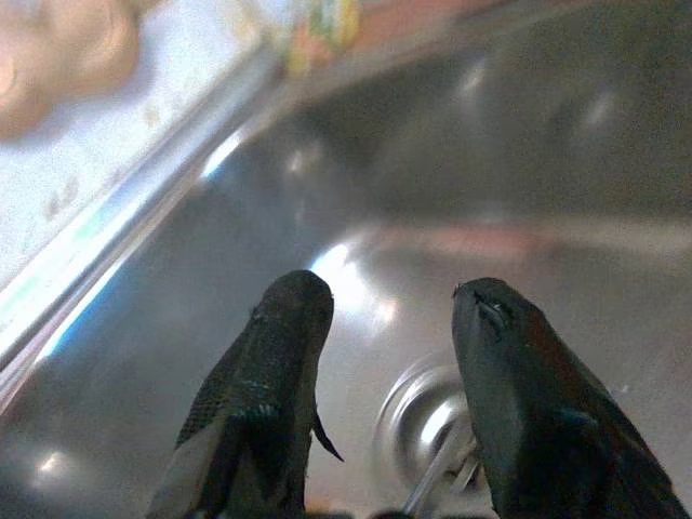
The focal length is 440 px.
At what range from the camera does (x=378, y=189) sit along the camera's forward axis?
14.35 inches

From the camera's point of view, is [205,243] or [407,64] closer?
[407,64]

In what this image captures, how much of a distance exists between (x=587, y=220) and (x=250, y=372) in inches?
11.26

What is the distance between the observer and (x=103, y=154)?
37.4 cm

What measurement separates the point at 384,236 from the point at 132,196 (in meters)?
0.218

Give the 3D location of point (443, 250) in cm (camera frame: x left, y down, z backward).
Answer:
(-7.7, -0.9, -36.0)

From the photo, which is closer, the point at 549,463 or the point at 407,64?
the point at 549,463

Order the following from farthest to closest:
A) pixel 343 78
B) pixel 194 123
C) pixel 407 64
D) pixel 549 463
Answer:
1. pixel 194 123
2. pixel 343 78
3. pixel 407 64
4. pixel 549 463

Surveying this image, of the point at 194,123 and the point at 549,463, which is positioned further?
the point at 194,123

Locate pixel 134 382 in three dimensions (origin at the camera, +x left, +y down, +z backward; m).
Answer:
(0.154, 0.086, -0.310)

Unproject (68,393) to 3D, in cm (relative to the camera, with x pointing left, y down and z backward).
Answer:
(18.3, 8.6, -28.2)

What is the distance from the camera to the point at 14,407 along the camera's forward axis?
263 mm

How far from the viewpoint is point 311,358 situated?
2.96 inches

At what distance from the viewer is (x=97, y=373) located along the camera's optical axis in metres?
0.295

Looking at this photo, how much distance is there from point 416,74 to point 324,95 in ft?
0.261

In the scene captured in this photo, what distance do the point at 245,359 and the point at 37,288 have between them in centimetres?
34.0

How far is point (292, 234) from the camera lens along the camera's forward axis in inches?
15.26

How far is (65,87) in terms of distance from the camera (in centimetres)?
34.2

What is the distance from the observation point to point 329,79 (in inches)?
13.21

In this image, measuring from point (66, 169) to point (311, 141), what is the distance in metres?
0.205

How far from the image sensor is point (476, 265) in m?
0.338

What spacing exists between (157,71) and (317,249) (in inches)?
8.65

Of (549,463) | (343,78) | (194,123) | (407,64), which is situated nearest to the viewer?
(549,463)
